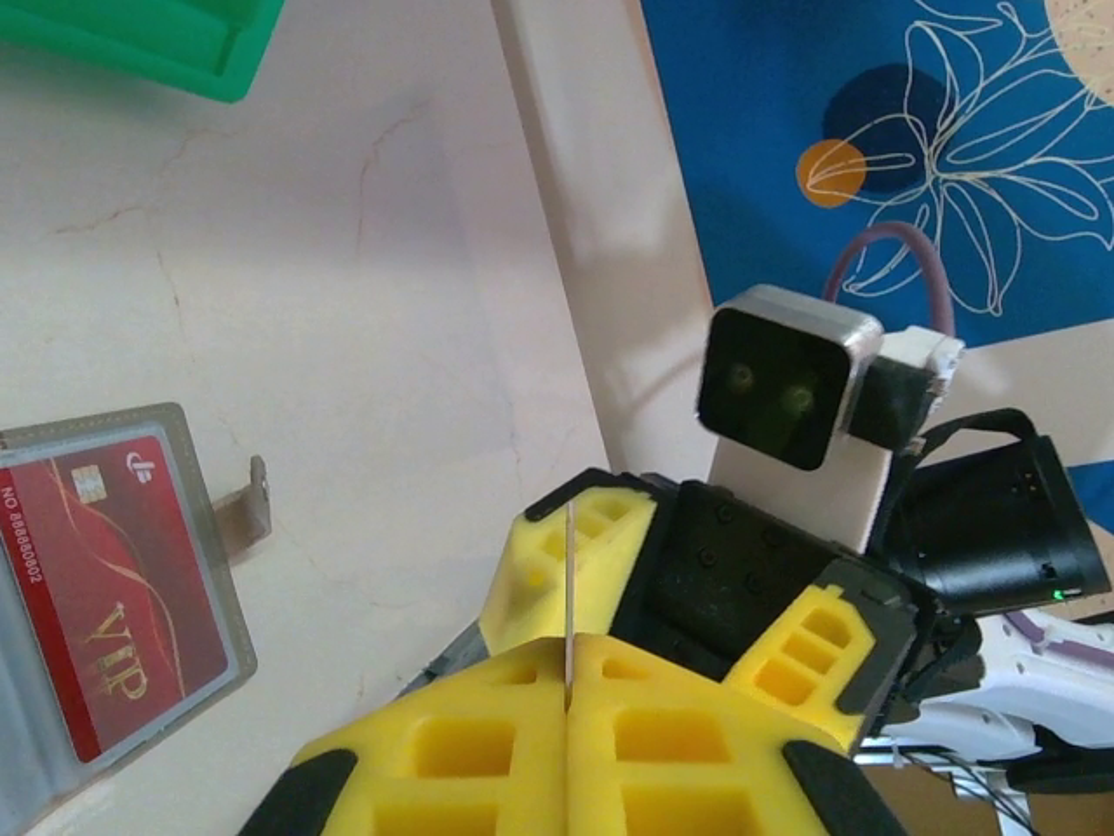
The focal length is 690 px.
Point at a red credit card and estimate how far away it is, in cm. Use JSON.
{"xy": [98, 544], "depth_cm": 20.5}
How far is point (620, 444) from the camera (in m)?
0.751
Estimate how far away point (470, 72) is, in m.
0.560
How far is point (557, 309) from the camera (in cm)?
63.2
